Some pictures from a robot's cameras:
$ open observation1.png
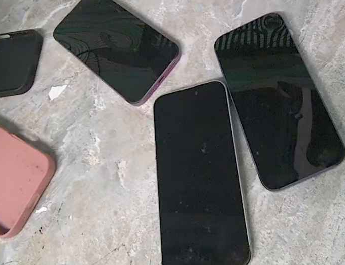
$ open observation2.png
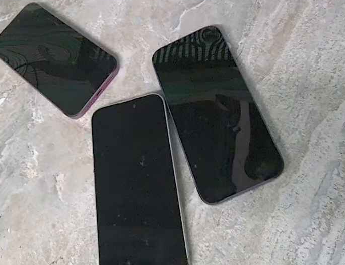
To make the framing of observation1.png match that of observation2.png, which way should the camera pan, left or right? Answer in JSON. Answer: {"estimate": "right"}
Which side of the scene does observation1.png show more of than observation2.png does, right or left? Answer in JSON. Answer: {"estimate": "left"}
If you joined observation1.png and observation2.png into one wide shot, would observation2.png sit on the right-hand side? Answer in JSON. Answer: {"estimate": "yes"}
